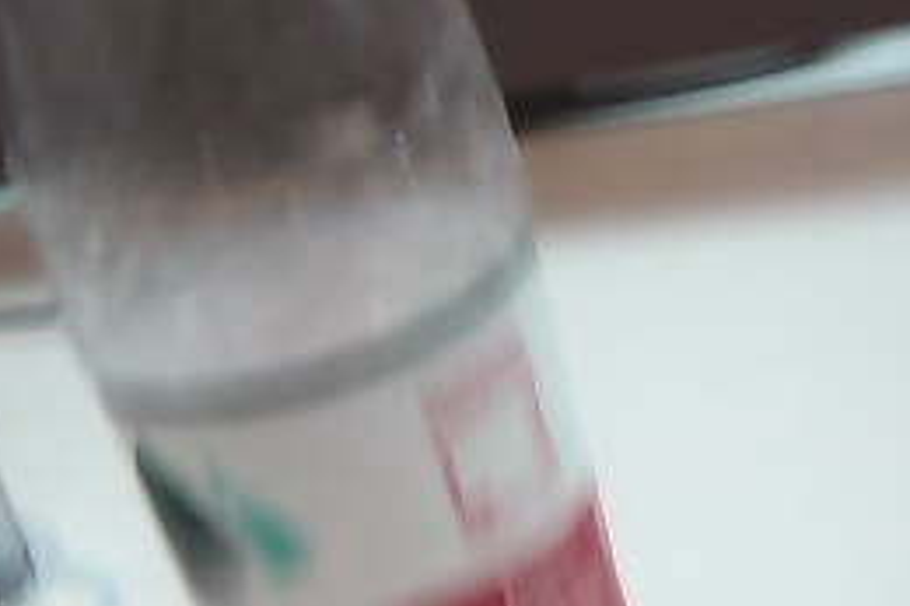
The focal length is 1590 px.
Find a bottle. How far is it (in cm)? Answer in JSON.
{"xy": [260, 141], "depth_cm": 18.4}
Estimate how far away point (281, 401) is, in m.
0.197
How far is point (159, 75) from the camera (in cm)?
18.1
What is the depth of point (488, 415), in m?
0.205
